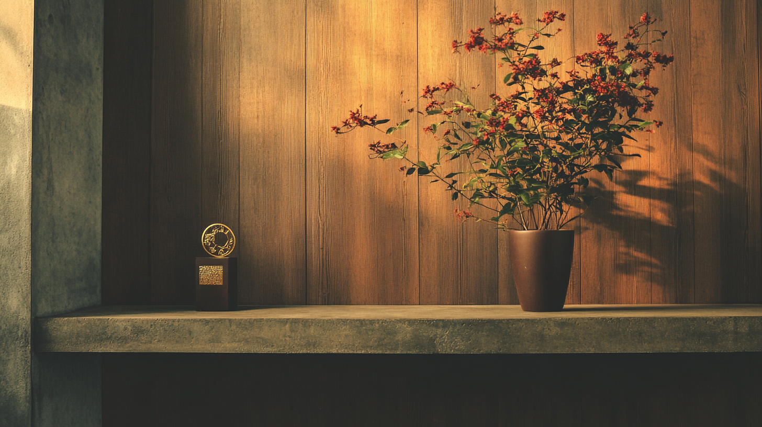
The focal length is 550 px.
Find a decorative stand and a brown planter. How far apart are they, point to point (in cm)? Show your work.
Decorative stand: at (216, 283), depth ≈ 123.8 cm
Brown planter: at (541, 267), depth ≈ 117.8 cm
Gap in the image plane ≈ 71.2 cm
Depth gap = 123.8 - 117.8 = 6.0 cm
Total distance = √(gap in the image plane² + depth gap²) = √(71.2² + 6.0²) = 71.5 cm
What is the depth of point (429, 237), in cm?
138.0
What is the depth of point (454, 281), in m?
1.371
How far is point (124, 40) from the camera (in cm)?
141.1
